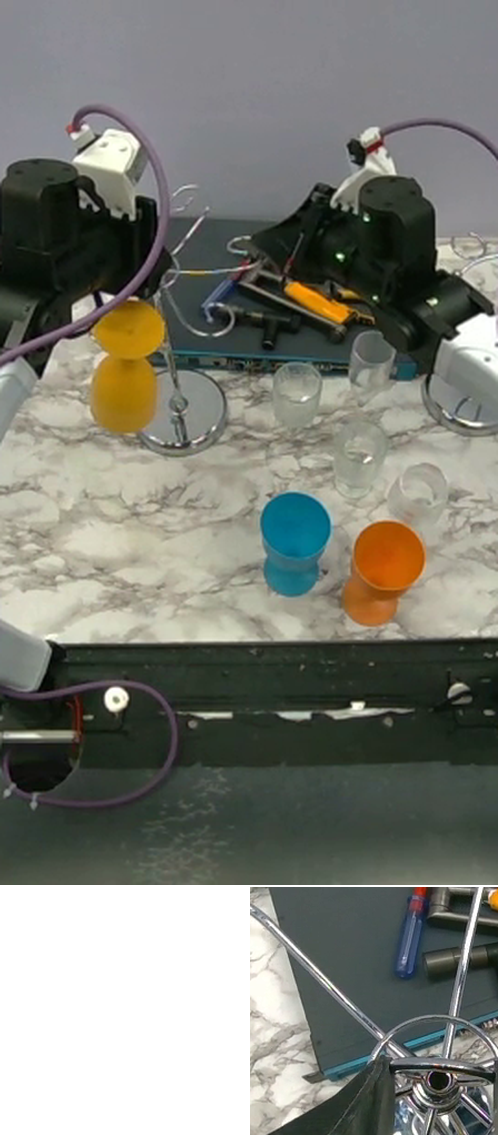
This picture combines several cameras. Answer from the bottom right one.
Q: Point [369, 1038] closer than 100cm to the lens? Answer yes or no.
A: yes
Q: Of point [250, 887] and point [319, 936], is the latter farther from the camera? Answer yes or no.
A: no
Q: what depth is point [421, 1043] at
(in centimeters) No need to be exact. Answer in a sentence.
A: Measured from the camera, point [421, 1043] is 47cm away.
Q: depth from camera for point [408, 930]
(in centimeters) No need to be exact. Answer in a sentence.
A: The depth of point [408, 930] is 48cm.
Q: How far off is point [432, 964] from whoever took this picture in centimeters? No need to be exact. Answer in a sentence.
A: Seen from the camera, point [432, 964] lies at a depth of 45cm.
